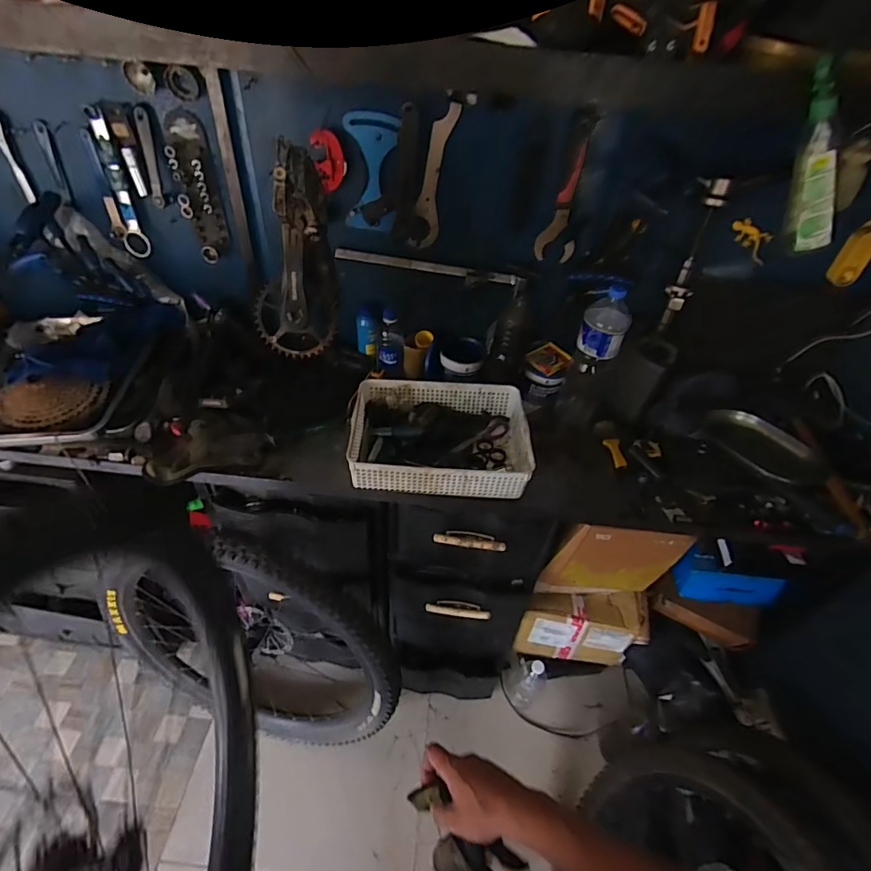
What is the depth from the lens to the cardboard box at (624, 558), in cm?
105.6
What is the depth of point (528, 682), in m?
1.290
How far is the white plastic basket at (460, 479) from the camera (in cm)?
91.3
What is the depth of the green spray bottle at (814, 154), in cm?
61.0
